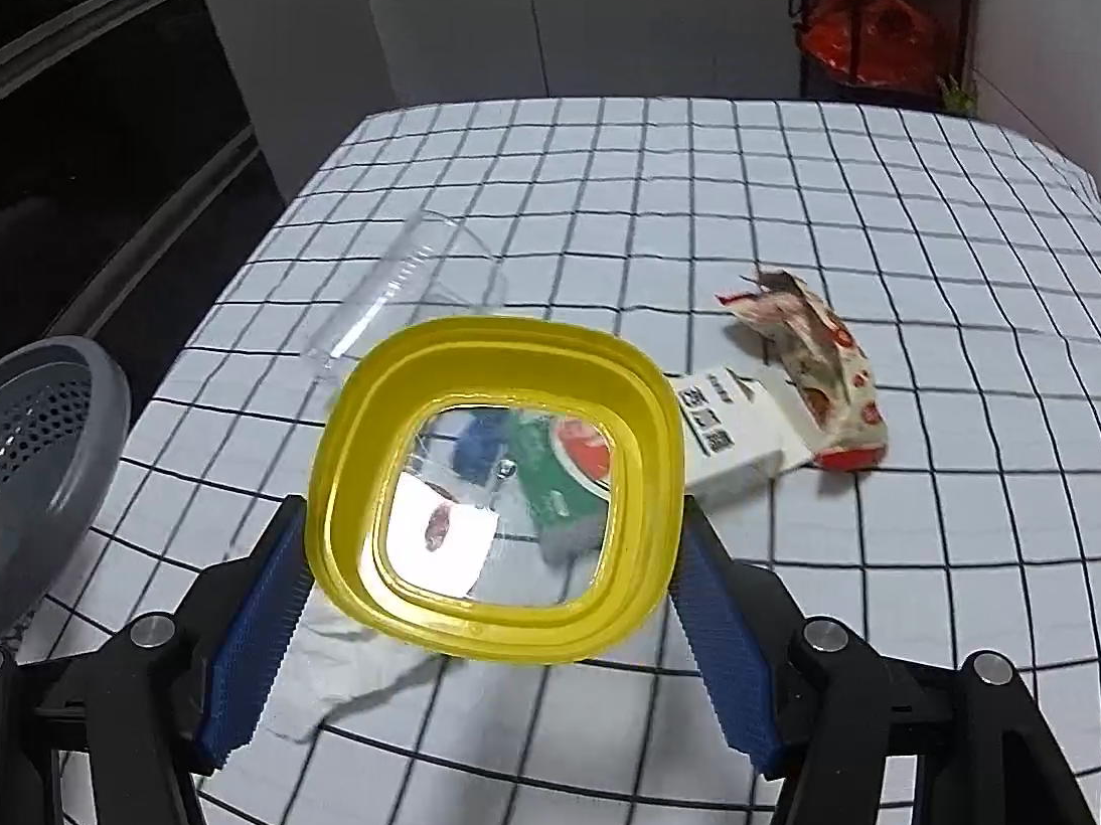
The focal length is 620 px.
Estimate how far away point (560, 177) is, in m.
0.441
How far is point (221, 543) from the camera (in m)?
0.266
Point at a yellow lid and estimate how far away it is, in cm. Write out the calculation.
Position in the image: (386, 512)
Opposite edges: (314, 465), (681, 511)
Size in pixels = √((681 − 314)² + (511 − 465)²) = 370 px
True size ≈ 7.2 cm
Distance = focal length × true size ÷ size in pixels = 620 × 7.2 ÷ 370 = 12.1 cm
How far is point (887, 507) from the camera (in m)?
0.212
